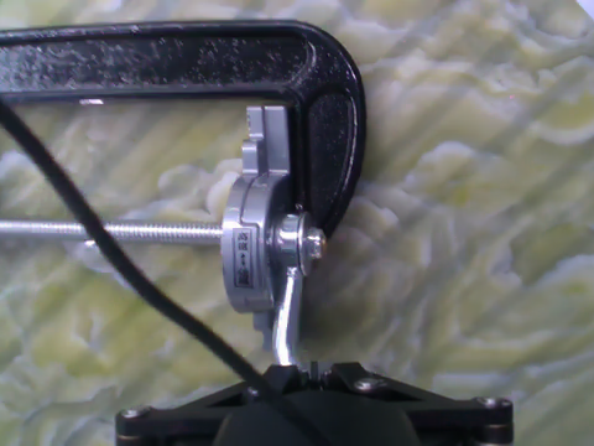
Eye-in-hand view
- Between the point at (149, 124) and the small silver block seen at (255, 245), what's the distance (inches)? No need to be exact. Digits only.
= 5
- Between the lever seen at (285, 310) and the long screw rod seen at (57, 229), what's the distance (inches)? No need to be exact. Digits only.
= 7
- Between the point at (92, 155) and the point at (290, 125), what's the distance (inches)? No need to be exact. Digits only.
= 5
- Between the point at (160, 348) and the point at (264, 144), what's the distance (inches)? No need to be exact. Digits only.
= 7
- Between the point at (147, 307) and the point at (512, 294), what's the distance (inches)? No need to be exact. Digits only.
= 9
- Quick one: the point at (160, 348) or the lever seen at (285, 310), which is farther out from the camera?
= point at (160, 348)
